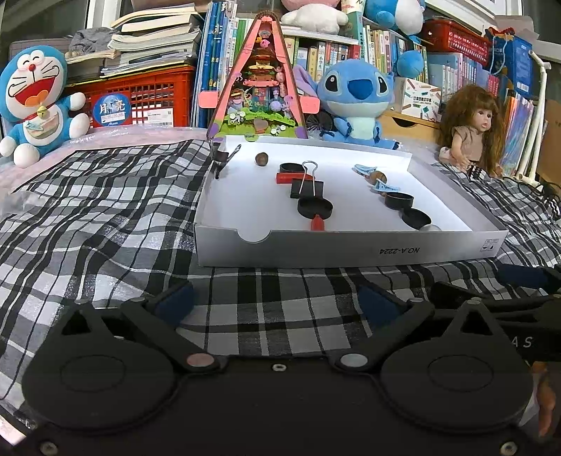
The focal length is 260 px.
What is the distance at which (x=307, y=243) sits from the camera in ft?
0.552

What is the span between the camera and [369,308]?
0.120 meters

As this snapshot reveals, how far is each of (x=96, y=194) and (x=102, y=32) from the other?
50.6 centimetres

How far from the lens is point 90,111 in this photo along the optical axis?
450 millimetres

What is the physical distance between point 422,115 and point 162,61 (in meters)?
0.616

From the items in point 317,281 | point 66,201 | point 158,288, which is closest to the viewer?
point 158,288

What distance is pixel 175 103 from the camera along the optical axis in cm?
47.8

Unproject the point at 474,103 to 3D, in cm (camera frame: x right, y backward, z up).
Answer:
(45.2, -43.0, 27.0)

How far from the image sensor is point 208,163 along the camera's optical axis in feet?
1.064

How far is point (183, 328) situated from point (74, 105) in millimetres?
555

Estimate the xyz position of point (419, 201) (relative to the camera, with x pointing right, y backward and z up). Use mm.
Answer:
(179, -298, 25)

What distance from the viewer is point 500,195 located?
38.5cm

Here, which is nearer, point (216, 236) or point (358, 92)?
point (216, 236)

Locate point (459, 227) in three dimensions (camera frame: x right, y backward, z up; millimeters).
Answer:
(212, -254, -8)

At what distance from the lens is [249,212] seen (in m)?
0.234

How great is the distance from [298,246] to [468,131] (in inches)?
23.17

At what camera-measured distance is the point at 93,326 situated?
64 millimetres

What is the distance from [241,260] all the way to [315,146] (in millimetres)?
248

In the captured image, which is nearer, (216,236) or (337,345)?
(337,345)

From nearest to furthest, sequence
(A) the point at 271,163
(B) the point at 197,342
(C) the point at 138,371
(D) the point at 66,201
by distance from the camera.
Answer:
(C) the point at 138,371
(B) the point at 197,342
(D) the point at 66,201
(A) the point at 271,163

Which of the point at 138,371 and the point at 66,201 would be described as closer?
the point at 138,371

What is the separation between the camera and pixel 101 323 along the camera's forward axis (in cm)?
6.7

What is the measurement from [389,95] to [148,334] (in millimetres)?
531
